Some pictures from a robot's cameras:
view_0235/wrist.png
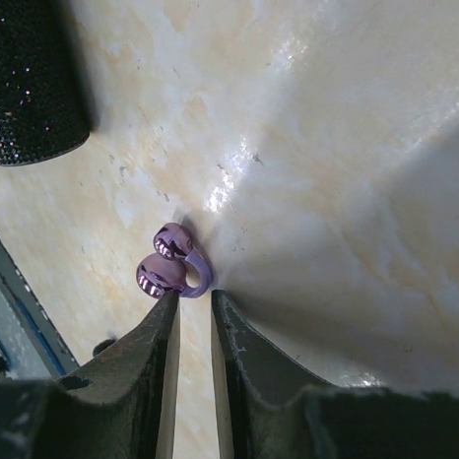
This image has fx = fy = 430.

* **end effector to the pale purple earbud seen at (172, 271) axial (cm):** 0.6
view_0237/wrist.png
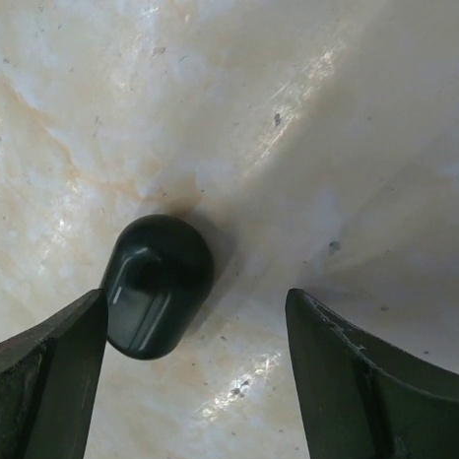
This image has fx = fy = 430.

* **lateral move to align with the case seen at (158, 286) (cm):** left by 1.3
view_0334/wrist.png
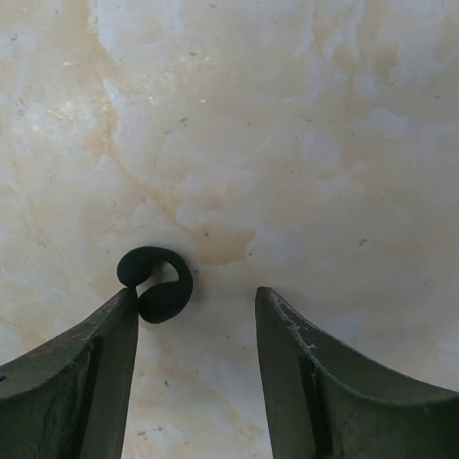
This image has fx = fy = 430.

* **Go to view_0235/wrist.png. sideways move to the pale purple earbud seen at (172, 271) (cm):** left by 0.8
